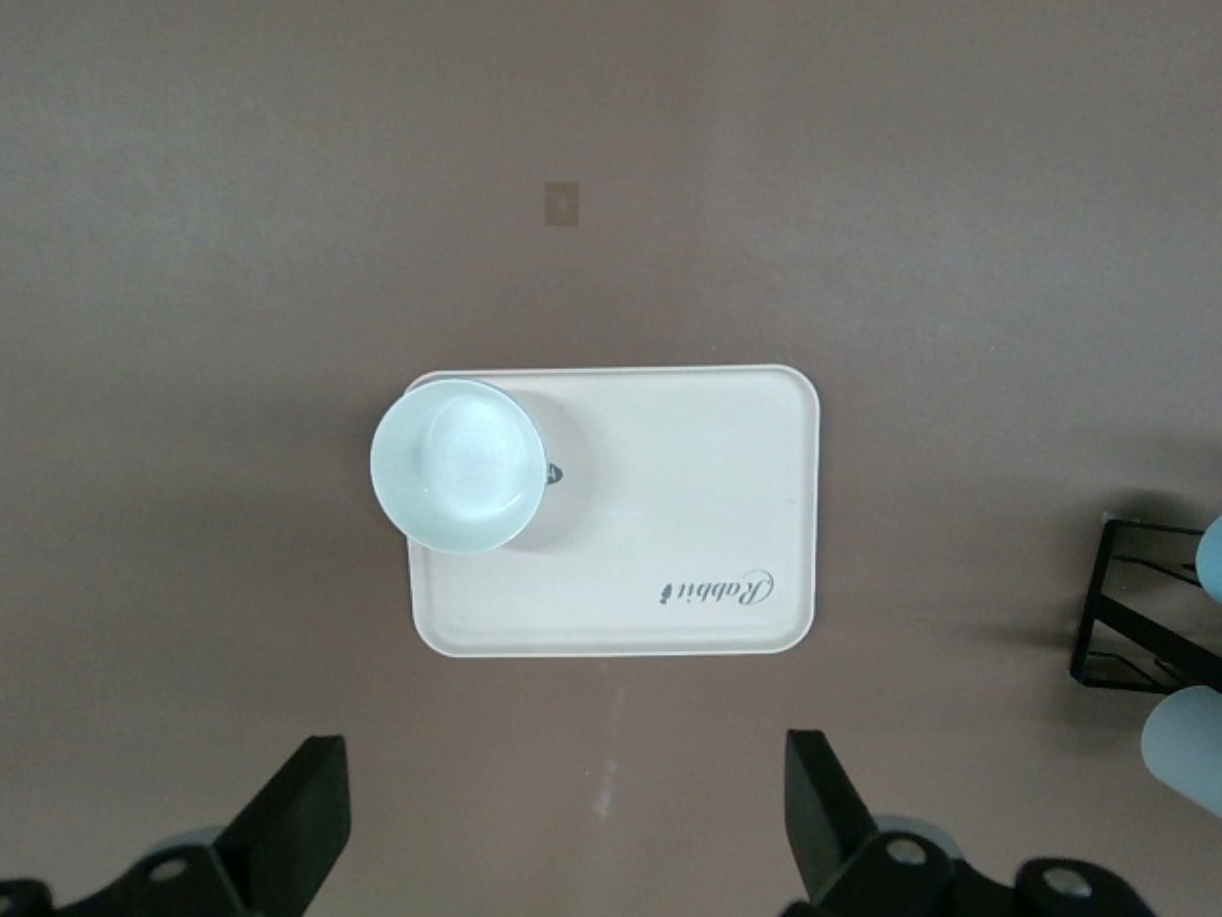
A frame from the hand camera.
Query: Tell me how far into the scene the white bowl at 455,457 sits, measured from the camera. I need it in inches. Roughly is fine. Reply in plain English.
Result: I'd say 21 inches.
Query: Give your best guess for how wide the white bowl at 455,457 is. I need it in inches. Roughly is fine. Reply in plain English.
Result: I'd say 5 inches.
